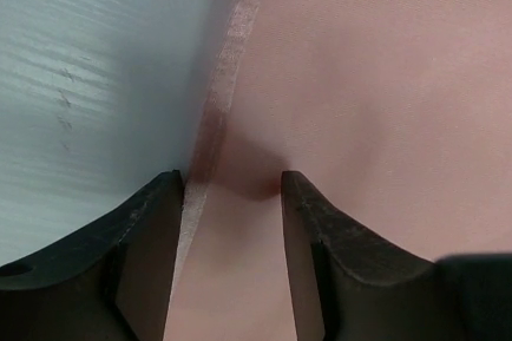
Operator: Should you shift left or right to be lined up with the cloth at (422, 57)?
Robot: right
Operator: How much reach is still needed along the approach axis to get level with the cloth, in centimetres? Digits only.
Robot: 2.4
